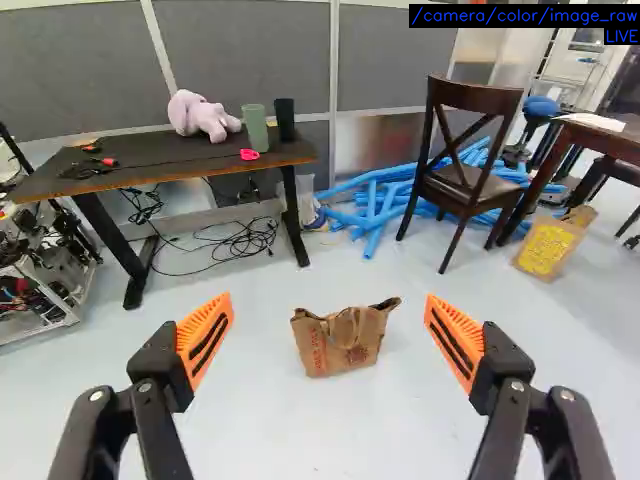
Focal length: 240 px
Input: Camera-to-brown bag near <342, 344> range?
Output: Approx. 0.875 meters.
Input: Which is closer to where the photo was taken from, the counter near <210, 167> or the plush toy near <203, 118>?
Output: The counter.
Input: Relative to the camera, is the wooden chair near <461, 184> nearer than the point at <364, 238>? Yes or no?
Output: Yes.
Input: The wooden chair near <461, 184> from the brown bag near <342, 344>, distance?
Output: Approx. 0.891 meters.
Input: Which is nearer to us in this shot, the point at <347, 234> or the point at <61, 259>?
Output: The point at <61, 259>.
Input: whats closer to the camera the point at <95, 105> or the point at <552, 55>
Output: The point at <95, 105>.
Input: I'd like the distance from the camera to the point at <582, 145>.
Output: Approx. 1.022 meters.
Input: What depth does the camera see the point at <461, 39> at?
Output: Approx. 1.460 meters.
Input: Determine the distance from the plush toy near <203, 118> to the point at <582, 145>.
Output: Approx. 1.701 meters.
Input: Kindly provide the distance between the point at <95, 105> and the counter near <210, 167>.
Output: Approx. 0.815 meters.
